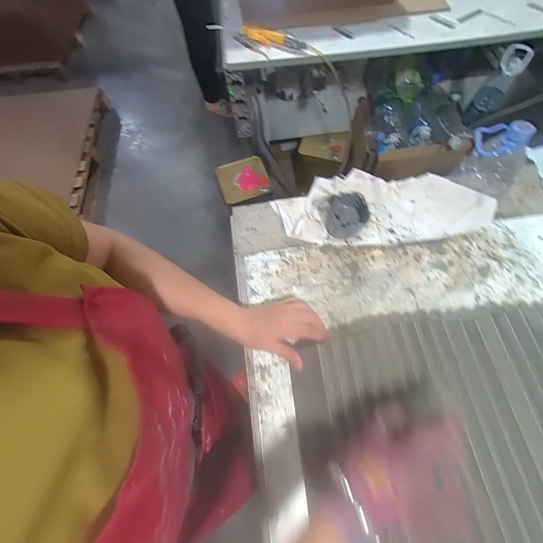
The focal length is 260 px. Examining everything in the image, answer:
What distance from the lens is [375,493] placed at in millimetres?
230

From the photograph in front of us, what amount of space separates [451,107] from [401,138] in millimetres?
243

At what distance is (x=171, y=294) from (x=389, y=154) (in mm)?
1145

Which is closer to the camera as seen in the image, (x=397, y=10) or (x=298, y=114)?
(x=397, y=10)

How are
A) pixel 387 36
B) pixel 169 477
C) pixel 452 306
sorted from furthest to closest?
pixel 387 36 > pixel 452 306 > pixel 169 477

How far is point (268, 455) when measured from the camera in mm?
357

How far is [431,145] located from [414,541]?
127.6 centimetres

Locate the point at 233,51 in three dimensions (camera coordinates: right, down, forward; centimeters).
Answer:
(-11.2, -66.4, 79.0)

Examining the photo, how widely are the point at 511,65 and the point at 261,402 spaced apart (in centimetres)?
117.1

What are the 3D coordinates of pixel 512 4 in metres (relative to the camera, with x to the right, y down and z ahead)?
(0.764, -0.844, 0.794)

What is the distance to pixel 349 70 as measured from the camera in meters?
1.082

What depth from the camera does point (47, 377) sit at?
0.164m

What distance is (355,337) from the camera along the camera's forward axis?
1.178 ft

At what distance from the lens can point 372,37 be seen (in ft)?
2.531

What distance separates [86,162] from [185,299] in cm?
207.9

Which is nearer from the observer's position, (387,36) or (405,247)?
(405,247)

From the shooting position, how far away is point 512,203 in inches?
19.14

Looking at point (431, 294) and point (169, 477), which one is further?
point (431, 294)

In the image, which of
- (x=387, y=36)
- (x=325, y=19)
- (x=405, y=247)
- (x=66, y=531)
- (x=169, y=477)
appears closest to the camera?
(x=66, y=531)

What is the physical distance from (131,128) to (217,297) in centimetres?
248.1

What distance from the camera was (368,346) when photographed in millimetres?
351

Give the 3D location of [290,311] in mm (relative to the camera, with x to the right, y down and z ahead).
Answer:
(30, 59, 387)

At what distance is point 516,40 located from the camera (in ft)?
2.416
